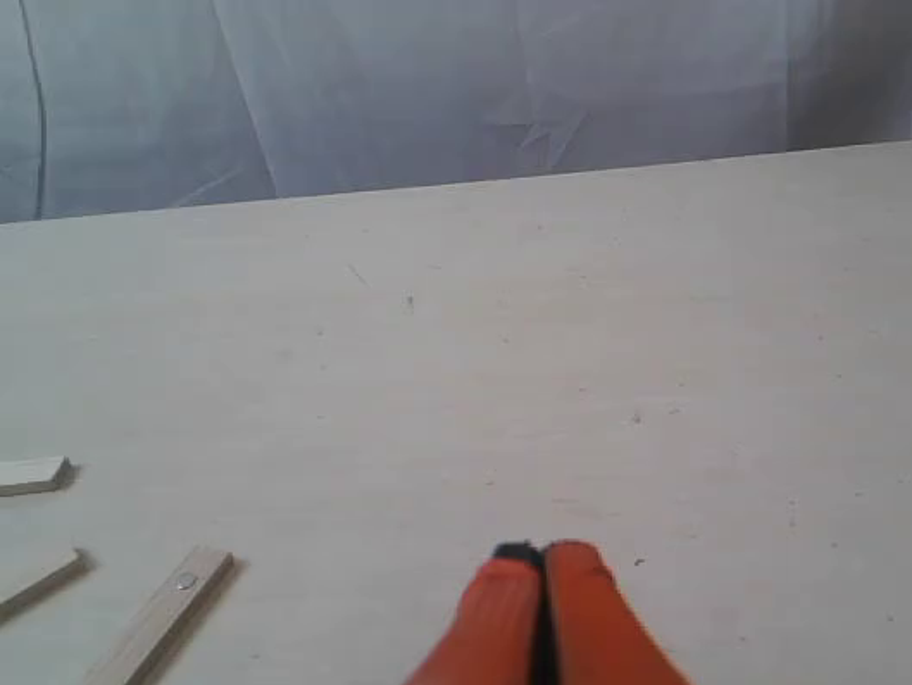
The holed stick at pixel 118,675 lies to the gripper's left.
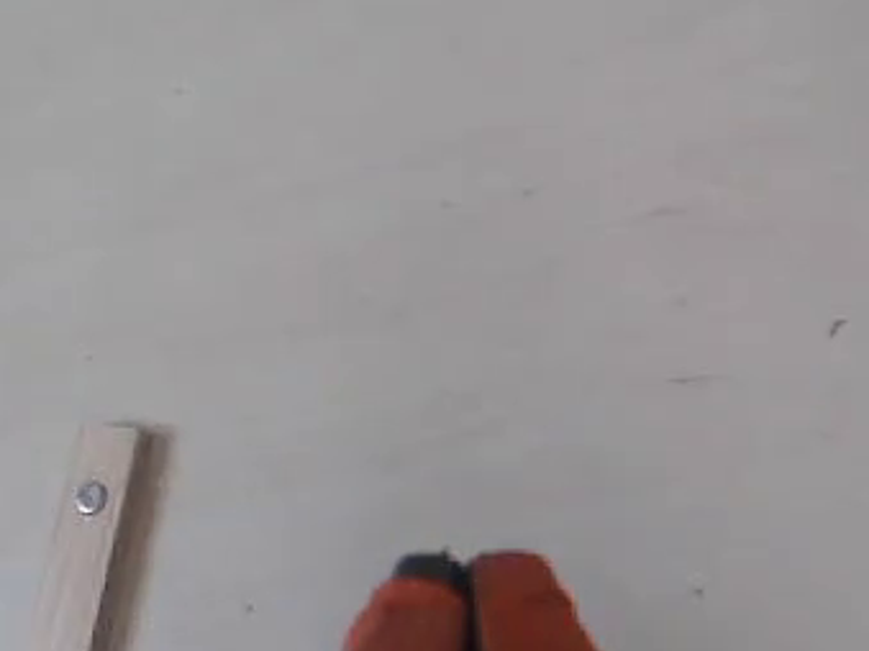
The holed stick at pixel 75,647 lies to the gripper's left.
